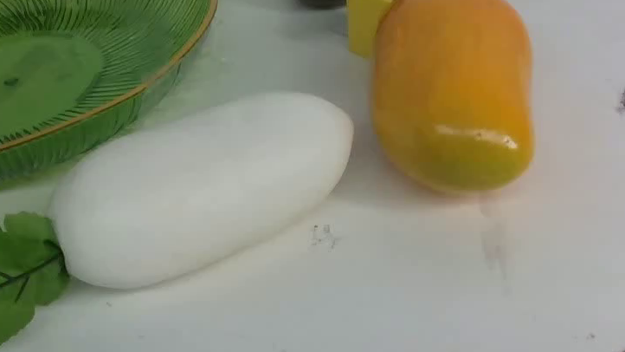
What distance is the radish located at 202,185 from the camera at (cm)? Answer in JSON. Answer: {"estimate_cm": 28.1}
The radish located at 202,185 length (cm)? Answer in JSON. Answer: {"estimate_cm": 12.0}
What does the radish located at 202,185 measure across (cm)? Answer in JSON. Answer: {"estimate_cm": 5.6}
